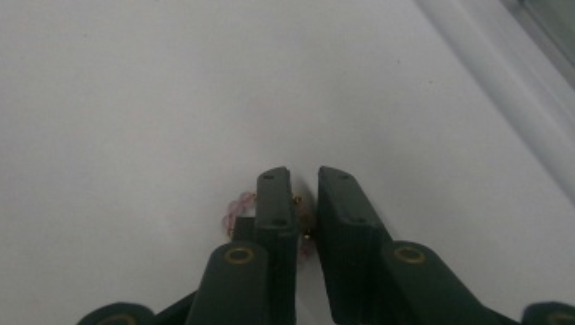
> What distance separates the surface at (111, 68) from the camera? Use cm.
11.9 cm
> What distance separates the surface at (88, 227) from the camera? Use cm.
10.7 cm
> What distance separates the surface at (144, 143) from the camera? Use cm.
11.4 cm
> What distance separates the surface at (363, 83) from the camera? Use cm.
12.4 cm
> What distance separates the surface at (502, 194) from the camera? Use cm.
11.9 cm
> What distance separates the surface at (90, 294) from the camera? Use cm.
10.3 cm
